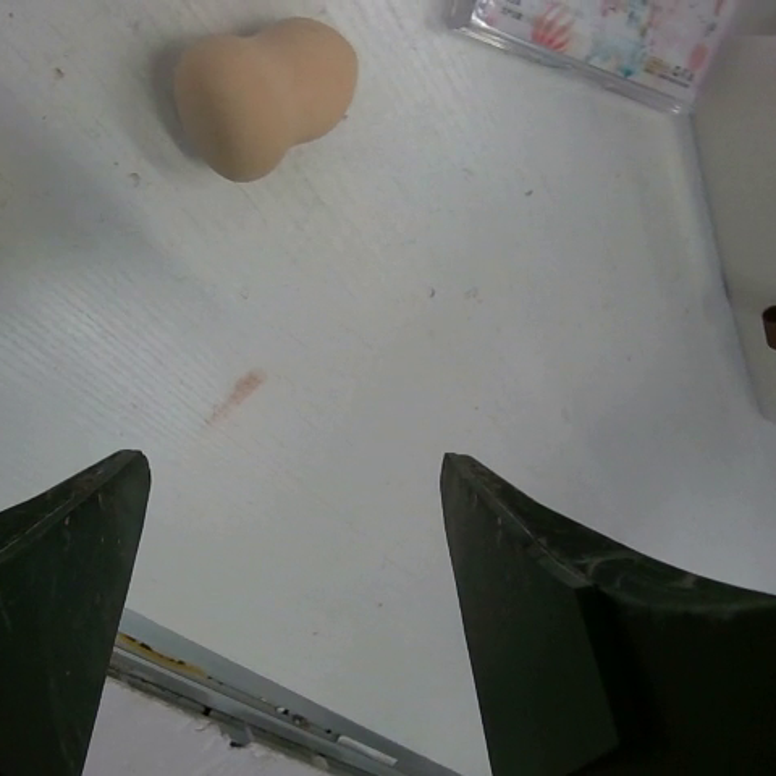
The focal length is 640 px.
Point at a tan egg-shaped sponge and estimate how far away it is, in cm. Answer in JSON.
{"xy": [267, 92], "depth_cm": 17.0}
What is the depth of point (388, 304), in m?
0.255
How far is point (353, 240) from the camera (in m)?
0.236
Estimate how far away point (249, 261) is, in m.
0.224
